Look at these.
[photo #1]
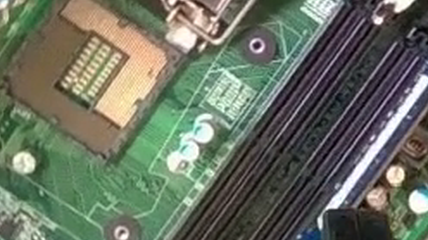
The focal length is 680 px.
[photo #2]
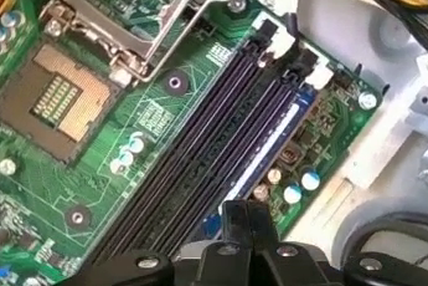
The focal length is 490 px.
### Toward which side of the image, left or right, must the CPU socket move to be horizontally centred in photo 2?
right

